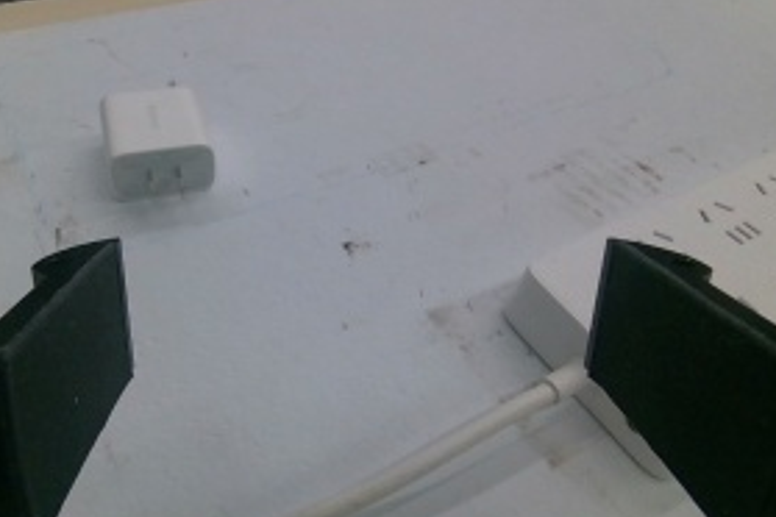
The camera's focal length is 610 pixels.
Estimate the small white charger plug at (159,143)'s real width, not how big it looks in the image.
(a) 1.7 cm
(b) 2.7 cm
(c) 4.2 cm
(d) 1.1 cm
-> c
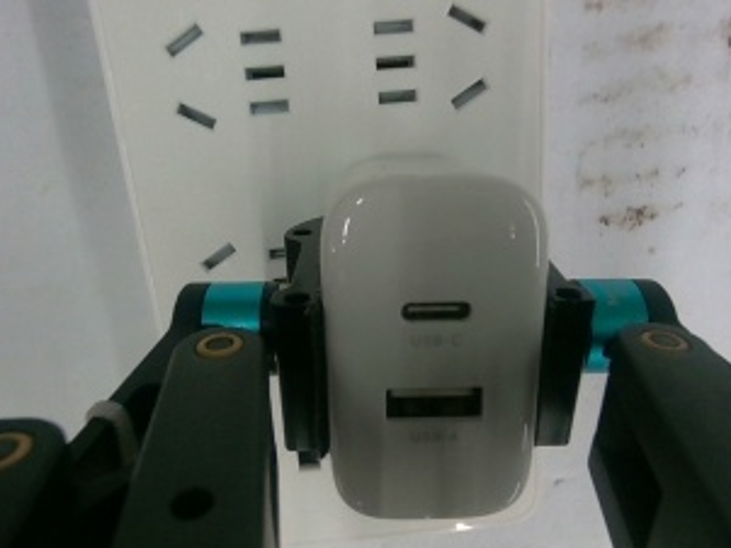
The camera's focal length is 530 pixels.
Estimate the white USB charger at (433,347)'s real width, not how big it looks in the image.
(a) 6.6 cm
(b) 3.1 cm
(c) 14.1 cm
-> b
